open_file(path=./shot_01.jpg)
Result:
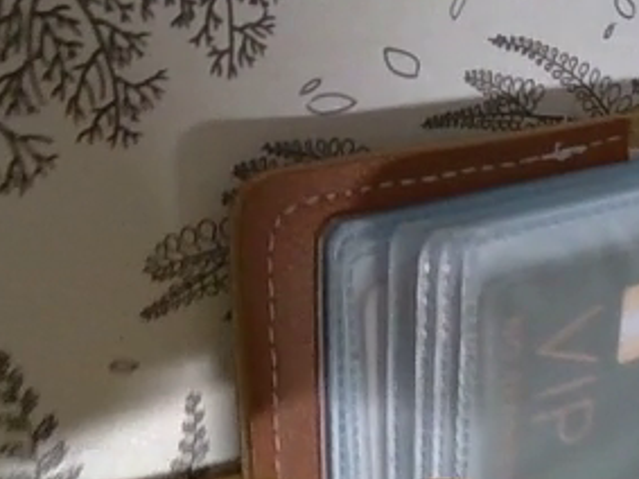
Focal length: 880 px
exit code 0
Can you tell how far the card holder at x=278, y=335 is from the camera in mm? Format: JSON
{"answer_mm": 104}
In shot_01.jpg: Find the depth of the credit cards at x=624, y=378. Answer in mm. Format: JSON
{"answer_mm": 117}
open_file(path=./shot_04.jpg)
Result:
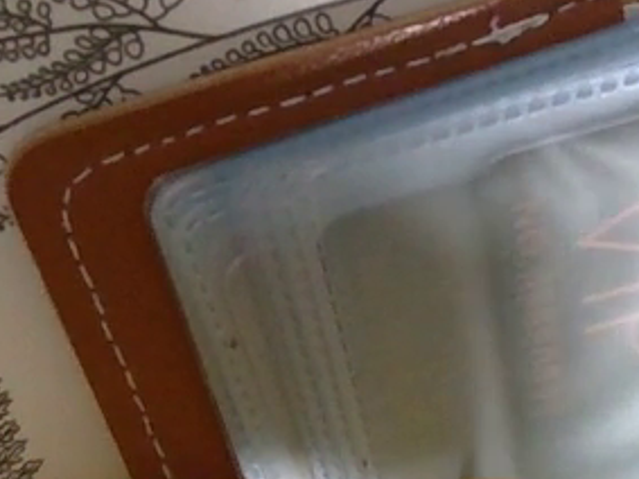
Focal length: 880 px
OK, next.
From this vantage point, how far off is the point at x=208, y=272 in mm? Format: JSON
{"answer_mm": 78}
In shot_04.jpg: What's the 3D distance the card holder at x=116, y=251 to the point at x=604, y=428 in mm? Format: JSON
{"answer_mm": 55}
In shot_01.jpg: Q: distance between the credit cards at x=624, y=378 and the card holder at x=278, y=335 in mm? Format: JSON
{"answer_mm": 48}
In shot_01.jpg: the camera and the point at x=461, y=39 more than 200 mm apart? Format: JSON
{"answer": false}
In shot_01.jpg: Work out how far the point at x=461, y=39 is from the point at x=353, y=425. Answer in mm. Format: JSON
{"answer_mm": 49}
